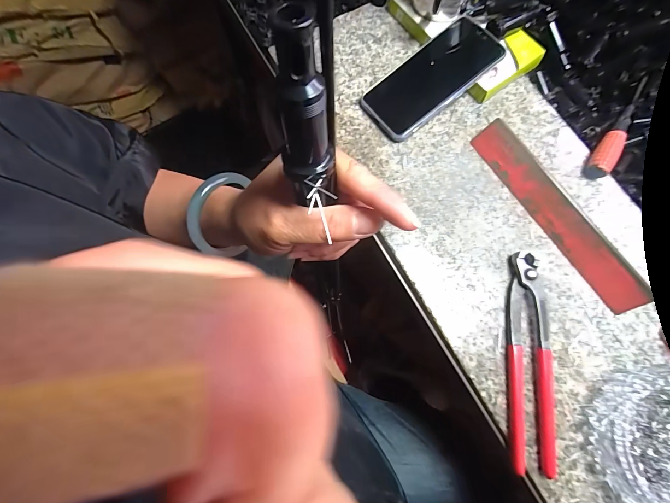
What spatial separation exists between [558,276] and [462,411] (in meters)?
0.29

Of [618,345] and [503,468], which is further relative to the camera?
[503,468]

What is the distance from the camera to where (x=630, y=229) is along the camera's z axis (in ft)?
1.07

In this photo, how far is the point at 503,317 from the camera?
309 millimetres

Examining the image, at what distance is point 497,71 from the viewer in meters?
0.35

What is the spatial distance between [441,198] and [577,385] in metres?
0.22

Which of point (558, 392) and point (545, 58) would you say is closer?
point (558, 392)

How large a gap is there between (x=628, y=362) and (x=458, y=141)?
0.911 feet

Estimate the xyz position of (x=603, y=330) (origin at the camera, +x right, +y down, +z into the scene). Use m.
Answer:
(0.264, 0.078, 0.306)

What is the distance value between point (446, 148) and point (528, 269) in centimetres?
15.9

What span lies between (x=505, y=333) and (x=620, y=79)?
1.098 feet

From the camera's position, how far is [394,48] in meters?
0.40

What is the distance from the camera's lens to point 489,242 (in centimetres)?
32.9

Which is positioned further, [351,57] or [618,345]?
[351,57]

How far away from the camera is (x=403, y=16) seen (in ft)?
1.28

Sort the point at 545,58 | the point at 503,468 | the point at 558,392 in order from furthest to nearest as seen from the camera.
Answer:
the point at 503,468 → the point at 545,58 → the point at 558,392

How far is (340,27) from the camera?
1.326 feet

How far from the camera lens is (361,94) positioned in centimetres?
37.4

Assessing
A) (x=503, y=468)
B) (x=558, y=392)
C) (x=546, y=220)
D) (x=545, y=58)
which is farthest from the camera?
(x=503, y=468)

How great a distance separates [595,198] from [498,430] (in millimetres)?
266

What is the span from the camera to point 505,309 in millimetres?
311

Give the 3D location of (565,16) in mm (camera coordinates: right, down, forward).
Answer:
(266, -270, 357)

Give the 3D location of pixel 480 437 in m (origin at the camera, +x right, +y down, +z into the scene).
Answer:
(0.215, 0.275, 0.458)
